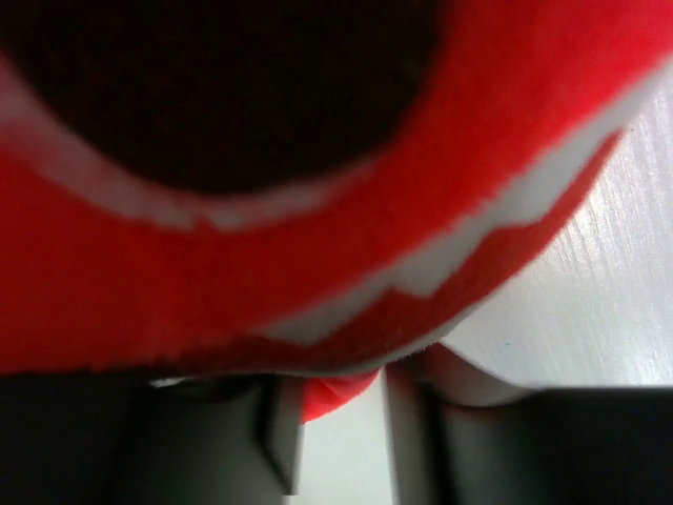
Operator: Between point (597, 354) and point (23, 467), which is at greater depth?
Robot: Point (597, 354).
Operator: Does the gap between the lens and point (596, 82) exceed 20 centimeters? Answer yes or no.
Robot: No.
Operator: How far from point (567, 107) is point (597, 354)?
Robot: Approx. 9.0 centimeters.
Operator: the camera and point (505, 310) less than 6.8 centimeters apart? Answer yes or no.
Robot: No.
